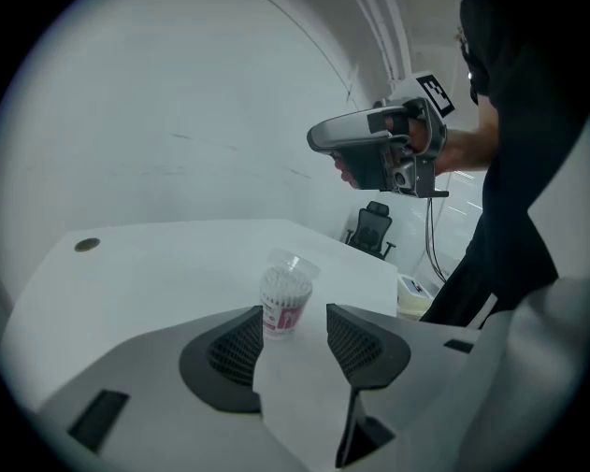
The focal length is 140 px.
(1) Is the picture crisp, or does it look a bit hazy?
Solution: A bit soft and hazy
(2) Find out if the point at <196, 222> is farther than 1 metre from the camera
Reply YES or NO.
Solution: NO
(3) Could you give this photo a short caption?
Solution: Gripper reaching for a tub of cotton swabs
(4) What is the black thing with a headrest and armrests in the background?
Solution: An office chair
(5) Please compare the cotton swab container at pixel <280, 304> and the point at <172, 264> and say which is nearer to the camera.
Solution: the cotton swab container at pixel <280, 304>
